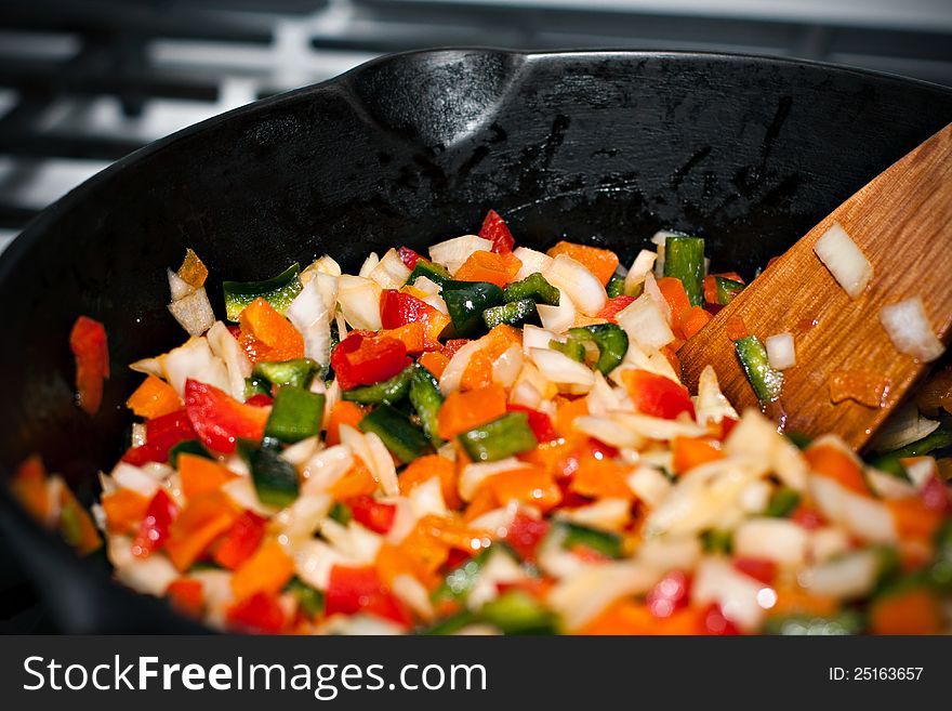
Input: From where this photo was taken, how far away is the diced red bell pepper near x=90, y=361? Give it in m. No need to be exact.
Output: Estimated at 0.25 meters.
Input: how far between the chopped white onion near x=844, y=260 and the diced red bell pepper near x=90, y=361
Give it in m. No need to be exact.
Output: Estimated: 0.14 meters.
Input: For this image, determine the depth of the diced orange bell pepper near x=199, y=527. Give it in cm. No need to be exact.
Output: I'd say 23 centimeters.
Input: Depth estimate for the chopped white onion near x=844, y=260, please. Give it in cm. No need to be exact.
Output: I'd estimate 26 centimeters.
